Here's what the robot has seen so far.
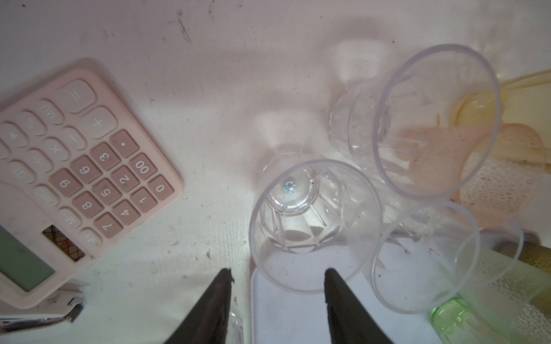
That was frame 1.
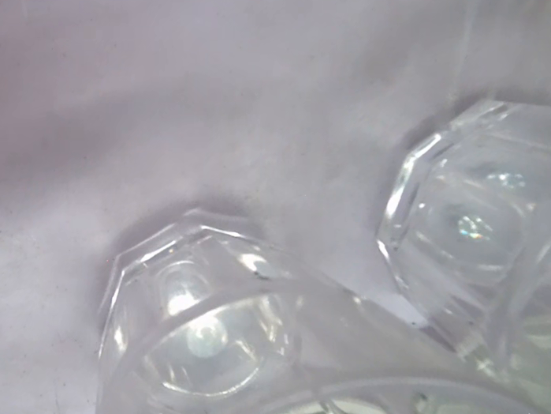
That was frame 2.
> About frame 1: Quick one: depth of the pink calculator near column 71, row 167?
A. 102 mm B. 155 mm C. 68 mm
B. 155 mm
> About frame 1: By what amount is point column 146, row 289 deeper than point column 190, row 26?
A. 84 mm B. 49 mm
B. 49 mm
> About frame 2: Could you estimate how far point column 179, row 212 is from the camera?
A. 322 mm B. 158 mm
B. 158 mm
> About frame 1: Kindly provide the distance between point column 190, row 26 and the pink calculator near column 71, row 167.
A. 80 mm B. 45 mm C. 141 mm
C. 141 mm
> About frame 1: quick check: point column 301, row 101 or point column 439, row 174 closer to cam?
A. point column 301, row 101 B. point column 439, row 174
B. point column 439, row 174
